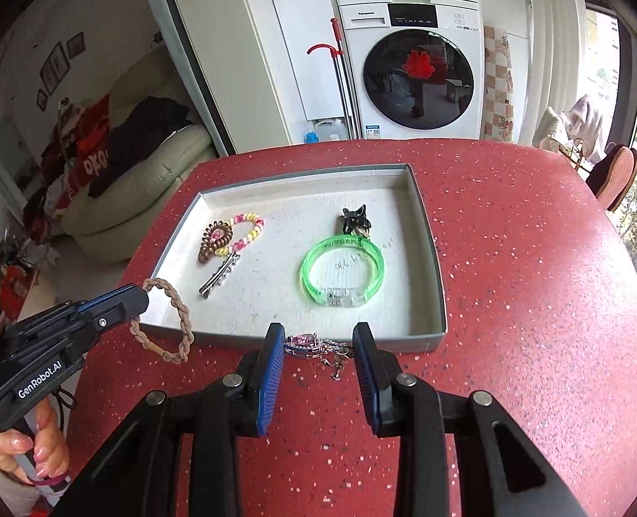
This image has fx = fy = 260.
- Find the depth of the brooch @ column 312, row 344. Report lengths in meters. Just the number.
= 0.127
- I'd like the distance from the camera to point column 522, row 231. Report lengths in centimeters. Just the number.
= 22.8
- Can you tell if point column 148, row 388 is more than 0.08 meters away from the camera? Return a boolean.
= True
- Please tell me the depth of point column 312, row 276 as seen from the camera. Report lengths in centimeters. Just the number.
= 24.6
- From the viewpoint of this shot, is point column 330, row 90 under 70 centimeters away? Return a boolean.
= False
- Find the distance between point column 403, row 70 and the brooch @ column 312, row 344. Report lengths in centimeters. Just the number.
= 116.7
